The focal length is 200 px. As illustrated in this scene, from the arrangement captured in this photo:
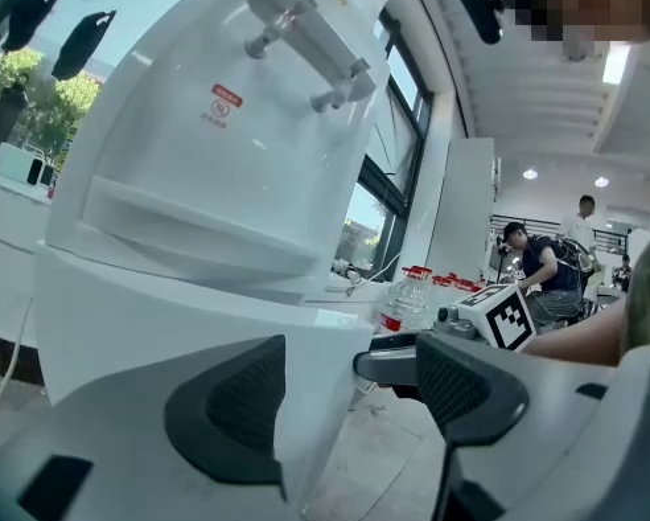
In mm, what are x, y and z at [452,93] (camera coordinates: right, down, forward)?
(1353, -1837, 1470)

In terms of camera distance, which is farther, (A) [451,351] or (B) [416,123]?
(B) [416,123]

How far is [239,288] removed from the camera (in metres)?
0.192

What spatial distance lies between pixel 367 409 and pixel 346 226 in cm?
101.5

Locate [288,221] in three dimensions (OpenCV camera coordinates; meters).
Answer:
(-0.046, -0.048, 0.244)

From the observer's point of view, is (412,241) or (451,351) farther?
(412,241)

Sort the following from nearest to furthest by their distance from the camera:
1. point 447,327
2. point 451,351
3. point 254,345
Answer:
1. point 451,351
2. point 254,345
3. point 447,327

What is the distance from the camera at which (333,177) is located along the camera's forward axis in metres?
0.265

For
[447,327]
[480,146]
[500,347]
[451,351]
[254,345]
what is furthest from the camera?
[480,146]

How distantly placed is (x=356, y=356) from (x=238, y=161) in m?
0.229

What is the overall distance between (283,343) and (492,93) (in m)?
3.149

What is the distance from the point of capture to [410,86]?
4.770 ft

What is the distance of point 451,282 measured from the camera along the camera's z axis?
908 millimetres

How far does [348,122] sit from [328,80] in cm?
7.1

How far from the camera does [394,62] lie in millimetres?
1194

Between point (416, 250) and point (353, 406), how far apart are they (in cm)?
131.1

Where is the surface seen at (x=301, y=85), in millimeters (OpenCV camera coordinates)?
(-38, -227, 206)

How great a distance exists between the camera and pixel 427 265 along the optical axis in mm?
1467

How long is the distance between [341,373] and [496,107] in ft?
10.808

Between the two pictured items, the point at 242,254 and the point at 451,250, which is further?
the point at 451,250

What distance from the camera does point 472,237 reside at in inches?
49.44

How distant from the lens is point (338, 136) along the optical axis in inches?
10.33

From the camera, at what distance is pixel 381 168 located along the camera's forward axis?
4.234 ft
